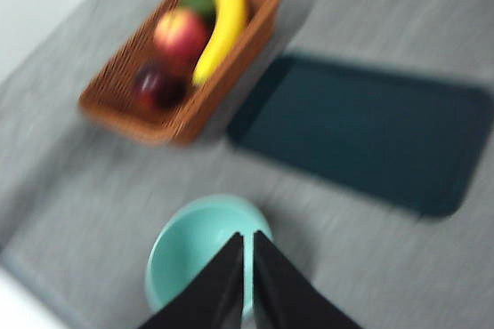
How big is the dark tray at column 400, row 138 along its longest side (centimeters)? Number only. 26.6
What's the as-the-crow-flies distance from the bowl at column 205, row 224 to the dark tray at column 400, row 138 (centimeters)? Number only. 21.8
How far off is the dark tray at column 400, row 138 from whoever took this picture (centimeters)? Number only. 41.0
